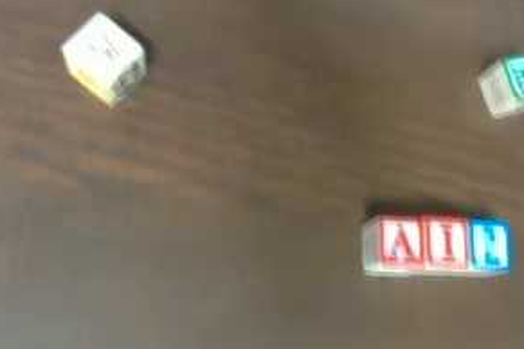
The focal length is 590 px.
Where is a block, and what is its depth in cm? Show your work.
Position in the image: (103, 53)
Edges: (81, 83), (128, 36)
Span in the image = √((128 − 81)² + (83 − 36)²) = 66 px
Physical span ≈ 3.7 cm
Depth = focal length × physical span ÷ span in the image = 590 × 3.7 ÷ 66 = 33.1 cm
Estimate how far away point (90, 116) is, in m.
0.335
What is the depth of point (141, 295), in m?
0.330
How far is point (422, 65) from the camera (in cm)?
41.0
